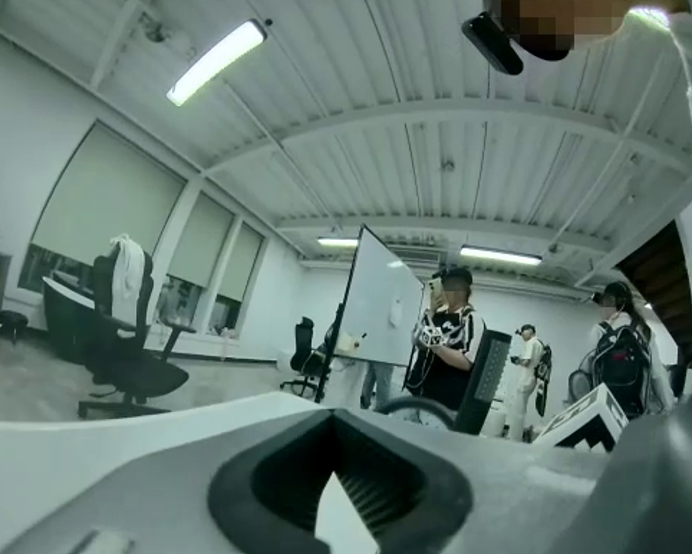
Checking: how far is the point at 504,178 from my camera right now (cm)? Number only. 197
Does the camera see the point at 168,382 from a shorter distance than the point at 362,217? Reply YES or NO. YES
From this vantage point, how far off is the point at 475,267 (cm)? Number only. 384
